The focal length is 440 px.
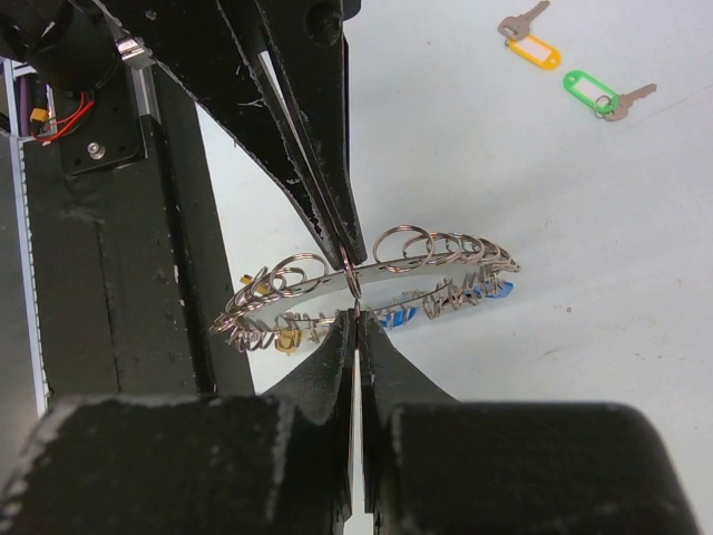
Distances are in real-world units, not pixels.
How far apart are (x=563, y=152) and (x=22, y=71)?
1.619ft

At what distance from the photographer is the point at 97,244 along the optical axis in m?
0.364

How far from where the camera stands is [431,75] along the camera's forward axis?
0.379 meters

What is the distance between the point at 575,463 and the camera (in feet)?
0.103

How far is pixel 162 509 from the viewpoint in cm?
3.0

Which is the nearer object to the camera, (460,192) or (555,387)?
(555,387)

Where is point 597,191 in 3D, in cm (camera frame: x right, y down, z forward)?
(19.0, -6.4, 34.8)

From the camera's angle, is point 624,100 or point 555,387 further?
point 624,100

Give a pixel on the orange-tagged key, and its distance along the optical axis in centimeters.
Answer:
(533, 46), 37.6 centimeters

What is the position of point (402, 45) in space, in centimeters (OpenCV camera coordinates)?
(3.7, -20.1, 38.7)

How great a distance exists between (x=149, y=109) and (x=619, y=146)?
40.7cm

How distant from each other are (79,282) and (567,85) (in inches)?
17.41

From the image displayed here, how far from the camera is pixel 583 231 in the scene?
1.122ft

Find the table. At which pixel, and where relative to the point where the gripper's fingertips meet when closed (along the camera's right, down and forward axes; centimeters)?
(624,279), offset (20.3, -1.0, 18.3)

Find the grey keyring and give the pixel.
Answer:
[422,274]

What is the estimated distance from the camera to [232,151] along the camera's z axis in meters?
0.380

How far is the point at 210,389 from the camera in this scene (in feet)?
1.128

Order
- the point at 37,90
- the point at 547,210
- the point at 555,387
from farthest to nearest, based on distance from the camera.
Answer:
the point at 37,90, the point at 547,210, the point at 555,387

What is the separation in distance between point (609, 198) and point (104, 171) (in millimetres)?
426

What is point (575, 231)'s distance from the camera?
0.342 m
